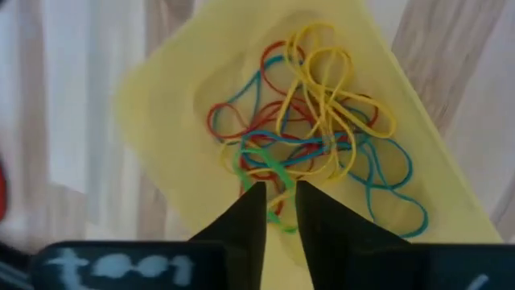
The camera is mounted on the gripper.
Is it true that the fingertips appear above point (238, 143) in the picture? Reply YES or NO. NO.
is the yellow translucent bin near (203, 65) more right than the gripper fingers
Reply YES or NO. NO.
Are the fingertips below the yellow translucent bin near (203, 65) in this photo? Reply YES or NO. YES.
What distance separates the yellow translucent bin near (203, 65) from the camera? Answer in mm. 187 mm.
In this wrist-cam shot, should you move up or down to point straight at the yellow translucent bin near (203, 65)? Up.
